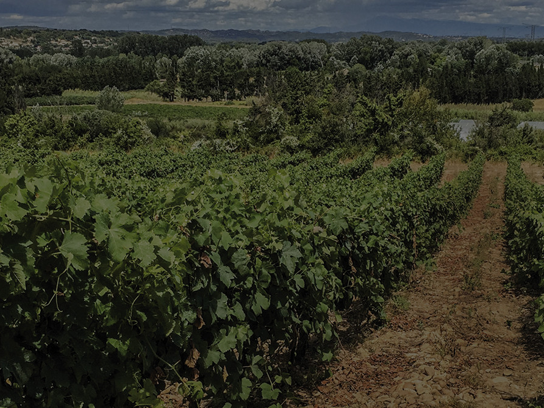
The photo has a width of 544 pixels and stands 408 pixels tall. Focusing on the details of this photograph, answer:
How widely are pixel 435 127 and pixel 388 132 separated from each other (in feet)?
20.2

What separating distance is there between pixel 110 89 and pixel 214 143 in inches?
1897

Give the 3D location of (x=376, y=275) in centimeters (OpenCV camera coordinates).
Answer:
(123, 84, 686)

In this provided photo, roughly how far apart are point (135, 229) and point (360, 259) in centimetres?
352

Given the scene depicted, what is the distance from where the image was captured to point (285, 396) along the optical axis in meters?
4.41

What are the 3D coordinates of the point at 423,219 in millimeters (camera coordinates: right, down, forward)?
(2469, 257, 9471)

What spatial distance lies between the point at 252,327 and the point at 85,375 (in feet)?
4.64

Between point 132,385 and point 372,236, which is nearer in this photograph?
point 132,385

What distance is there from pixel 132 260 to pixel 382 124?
3658cm

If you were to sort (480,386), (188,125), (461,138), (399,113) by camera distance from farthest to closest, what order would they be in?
1. (188,125)
2. (461,138)
3. (399,113)
4. (480,386)

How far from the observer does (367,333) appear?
256 inches

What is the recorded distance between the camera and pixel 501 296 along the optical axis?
8374mm

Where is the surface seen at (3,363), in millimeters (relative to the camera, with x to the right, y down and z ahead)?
(-1109, 662, 2529)

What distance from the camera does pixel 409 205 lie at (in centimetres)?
834

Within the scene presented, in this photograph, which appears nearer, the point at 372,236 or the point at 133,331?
the point at 133,331

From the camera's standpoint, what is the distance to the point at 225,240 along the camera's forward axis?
141 inches

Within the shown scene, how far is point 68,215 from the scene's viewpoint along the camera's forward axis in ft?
8.47

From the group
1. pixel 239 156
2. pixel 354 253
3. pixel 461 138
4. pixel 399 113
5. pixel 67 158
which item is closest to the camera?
pixel 67 158

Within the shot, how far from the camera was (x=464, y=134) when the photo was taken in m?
51.5

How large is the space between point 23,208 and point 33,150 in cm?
2416

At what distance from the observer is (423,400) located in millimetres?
4743

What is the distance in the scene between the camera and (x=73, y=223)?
263 cm

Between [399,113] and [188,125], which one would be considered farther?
[188,125]
